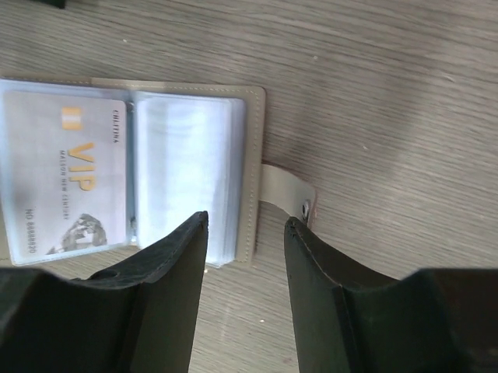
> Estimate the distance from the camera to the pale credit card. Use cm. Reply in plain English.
Measured from the camera, the pale credit card is 16.2cm away.
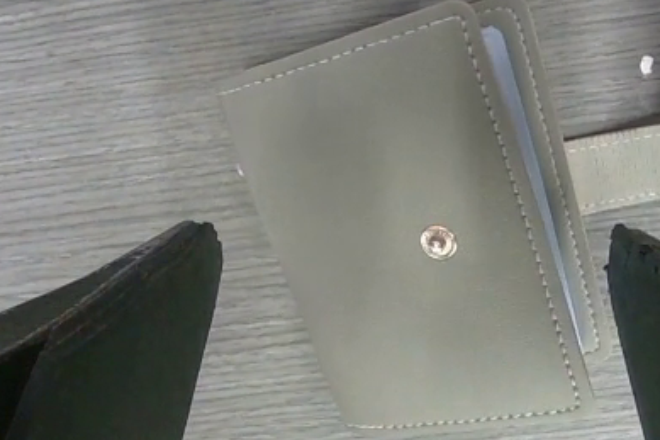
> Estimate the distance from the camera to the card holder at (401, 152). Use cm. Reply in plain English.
Measured from the camera, the card holder at (401, 152) is 15.6cm away.
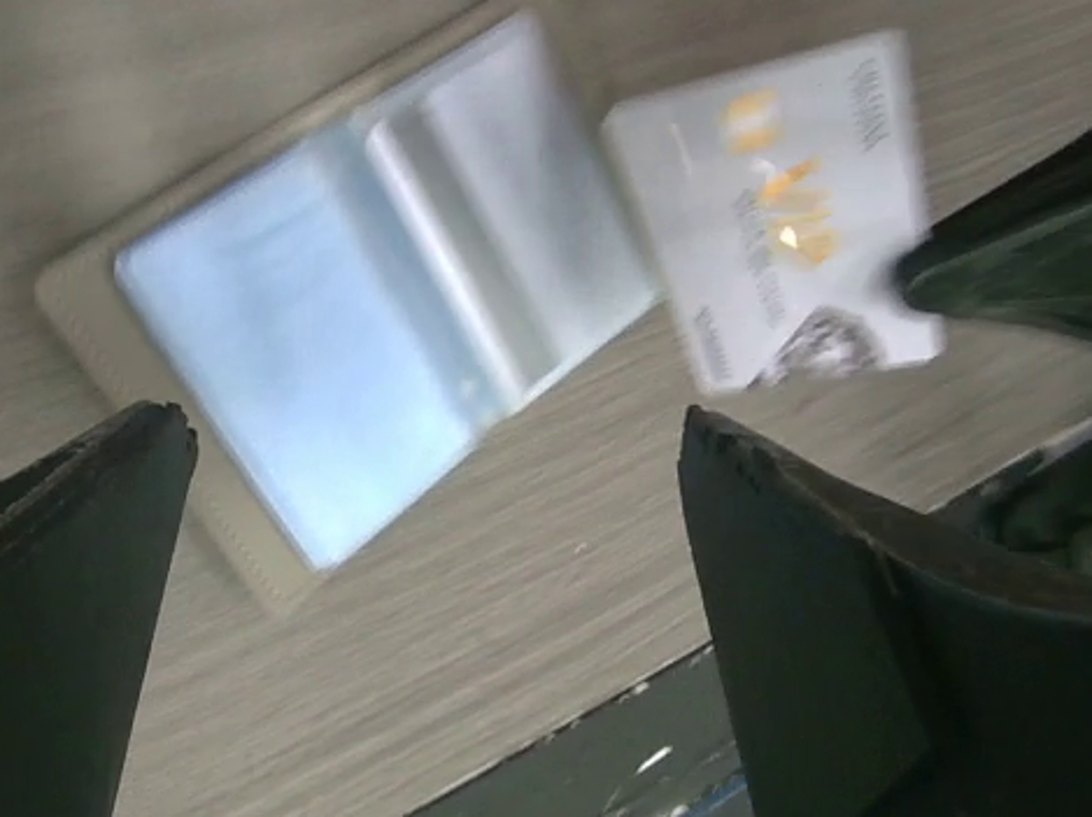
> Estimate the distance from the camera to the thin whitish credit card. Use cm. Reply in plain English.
Measured from the camera, the thin whitish credit card is 18.5cm away.
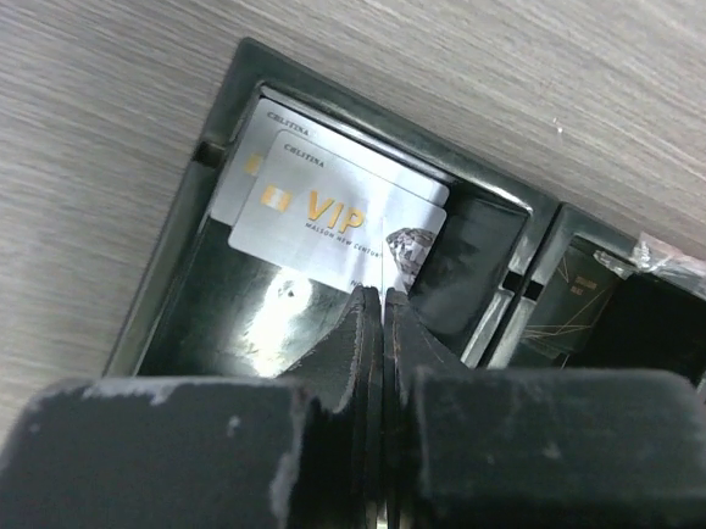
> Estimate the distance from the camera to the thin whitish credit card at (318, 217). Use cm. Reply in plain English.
Measured from the camera, the thin whitish credit card at (318, 217) is 21.0cm away.
